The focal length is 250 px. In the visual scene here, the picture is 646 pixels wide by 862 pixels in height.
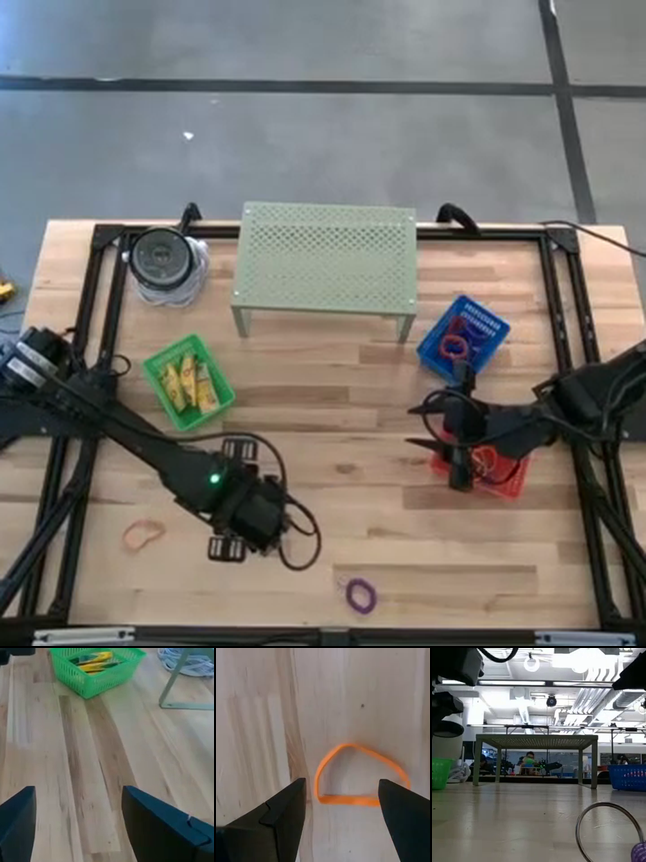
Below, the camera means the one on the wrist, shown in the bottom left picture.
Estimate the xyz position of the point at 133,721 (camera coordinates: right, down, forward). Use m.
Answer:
(0.043, -0.057, 0.435)

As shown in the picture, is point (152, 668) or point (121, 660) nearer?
point (121, 660)

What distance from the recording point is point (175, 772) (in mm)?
378

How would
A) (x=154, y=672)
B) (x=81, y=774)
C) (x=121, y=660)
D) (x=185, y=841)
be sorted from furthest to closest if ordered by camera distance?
(x=154, y=672), (x=121, y=660), (x=81, y=774), (x=185, y=841)

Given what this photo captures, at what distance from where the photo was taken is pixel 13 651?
279 mm

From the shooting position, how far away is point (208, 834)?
7.0 centimetres

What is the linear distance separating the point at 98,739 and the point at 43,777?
0.11 m

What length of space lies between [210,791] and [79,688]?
26.0 cm

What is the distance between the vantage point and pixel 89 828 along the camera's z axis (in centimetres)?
28.8

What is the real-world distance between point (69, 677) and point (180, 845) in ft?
1.35

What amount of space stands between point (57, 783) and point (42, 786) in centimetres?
2.1

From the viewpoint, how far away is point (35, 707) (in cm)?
40.6

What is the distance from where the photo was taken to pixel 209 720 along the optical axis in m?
0.48

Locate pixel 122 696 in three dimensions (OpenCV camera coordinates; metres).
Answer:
(0.026, -0.110, 0.476)

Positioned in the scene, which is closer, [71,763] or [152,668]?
[71,763]

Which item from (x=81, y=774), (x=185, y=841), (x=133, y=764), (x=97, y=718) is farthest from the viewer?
(x=97, y=718)

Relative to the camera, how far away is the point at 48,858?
0.835ft

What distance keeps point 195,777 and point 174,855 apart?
0.32 meters

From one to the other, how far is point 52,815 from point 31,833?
0.21 metres

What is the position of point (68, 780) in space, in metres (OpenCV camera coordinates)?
(-0.051, 0.033, 0.325)

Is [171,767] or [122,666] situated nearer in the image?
[171,767]

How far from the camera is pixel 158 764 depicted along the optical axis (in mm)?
381

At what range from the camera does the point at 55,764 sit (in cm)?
33.6
